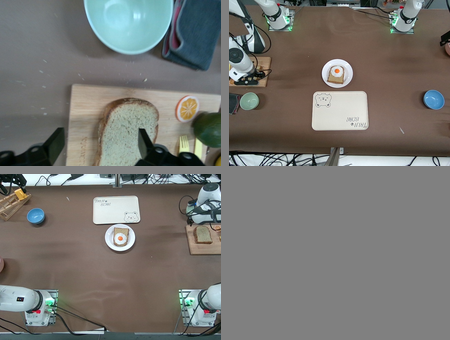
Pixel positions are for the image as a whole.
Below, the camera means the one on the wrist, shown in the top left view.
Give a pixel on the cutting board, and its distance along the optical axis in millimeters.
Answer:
(83, 114), 217 millimeters

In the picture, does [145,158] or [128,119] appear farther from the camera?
[128,119]

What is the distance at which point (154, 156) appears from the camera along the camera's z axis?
0.099m

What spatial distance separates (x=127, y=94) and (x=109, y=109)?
0.041 m

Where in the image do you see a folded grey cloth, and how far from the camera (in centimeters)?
(193,34), 24.4 centimeters

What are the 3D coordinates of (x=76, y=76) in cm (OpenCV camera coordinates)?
(-5.7, -1.1, 21.7)

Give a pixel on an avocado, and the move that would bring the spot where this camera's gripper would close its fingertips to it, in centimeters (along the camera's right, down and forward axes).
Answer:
[209, 128], offset (19.4, 2.5, 8.5)

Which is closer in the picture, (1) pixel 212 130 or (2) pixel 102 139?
(2) pixel 102 139

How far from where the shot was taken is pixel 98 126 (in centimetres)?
23.0

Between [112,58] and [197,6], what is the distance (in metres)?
0.182

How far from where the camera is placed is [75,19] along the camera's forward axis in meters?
0.201

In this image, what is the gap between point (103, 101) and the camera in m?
0.224

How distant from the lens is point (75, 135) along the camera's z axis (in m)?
0.220

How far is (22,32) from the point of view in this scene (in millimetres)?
186

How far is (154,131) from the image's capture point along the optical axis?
24.5cm

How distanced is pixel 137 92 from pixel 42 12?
0.630 ft

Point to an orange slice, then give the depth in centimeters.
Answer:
(187,108), 27.3 centimeters

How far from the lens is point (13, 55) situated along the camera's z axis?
18.7 cm

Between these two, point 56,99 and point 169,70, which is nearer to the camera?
point 56,99

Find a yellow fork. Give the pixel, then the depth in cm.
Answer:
(184,146), 28.5 cm

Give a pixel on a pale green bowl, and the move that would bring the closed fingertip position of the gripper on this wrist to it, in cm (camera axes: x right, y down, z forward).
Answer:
[128,24], offset (3.9, -15.3, 4.6)

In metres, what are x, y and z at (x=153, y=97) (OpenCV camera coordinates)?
(0.080, 0.025, 0.252)

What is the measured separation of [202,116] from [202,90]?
0.201 ft
